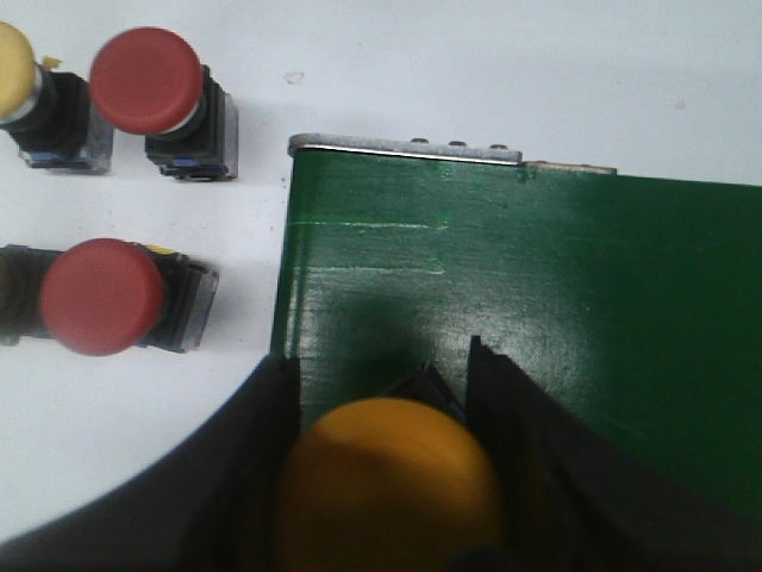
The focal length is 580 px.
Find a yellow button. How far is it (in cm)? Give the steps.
Location: (17, 56)
Edges: (17, 30), (17, 109)
Size in pixels = 109 - 30 = 79 px
True size ~ 2.7 cm
Distance = focal length * true size / size in pixels = 580 * 2.7 / 79 = 19.8 cm
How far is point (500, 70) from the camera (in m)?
0.278
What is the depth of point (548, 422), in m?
0.093
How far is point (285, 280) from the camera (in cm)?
19.8
